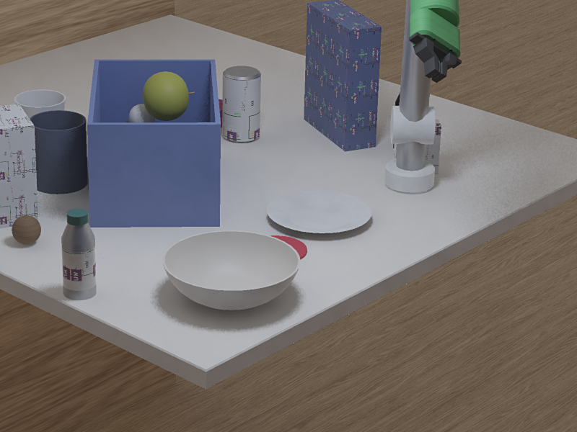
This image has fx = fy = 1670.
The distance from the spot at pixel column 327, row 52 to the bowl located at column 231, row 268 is 2 ft.
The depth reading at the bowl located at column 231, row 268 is 8 ft.
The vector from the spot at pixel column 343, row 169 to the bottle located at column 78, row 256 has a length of 2 ft.
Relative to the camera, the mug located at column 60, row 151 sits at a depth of 9 ft.
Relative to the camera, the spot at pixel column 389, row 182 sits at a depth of 9 ft.
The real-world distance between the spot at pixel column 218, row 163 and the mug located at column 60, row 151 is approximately 1 ft.
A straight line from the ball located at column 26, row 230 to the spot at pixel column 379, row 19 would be 14 ft long.
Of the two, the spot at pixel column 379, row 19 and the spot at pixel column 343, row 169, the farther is the spot at pixel column 379, row 19.
